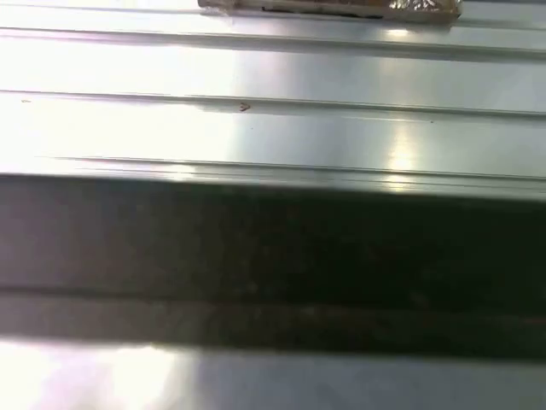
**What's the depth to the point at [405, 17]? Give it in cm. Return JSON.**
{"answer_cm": 20.2}

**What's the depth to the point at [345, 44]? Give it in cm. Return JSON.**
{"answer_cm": 20.5}

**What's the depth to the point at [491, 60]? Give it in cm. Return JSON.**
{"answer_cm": 20.3}

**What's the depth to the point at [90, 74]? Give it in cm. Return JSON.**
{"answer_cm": 19.8}

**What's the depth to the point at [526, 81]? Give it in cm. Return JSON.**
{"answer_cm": 20.0}

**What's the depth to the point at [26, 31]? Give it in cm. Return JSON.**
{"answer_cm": 20.4}

